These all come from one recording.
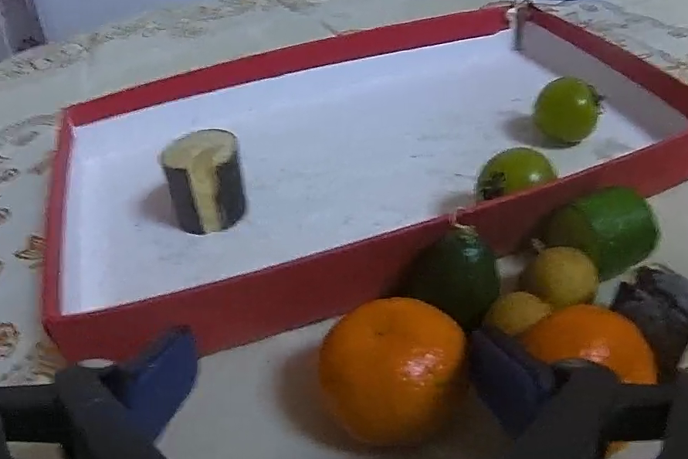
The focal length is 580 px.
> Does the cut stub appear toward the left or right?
left
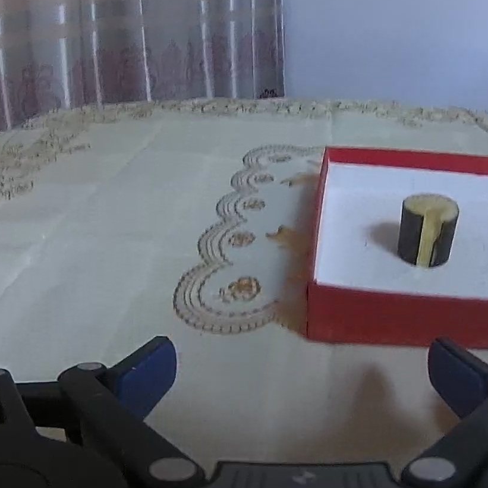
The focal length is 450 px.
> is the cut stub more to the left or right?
right
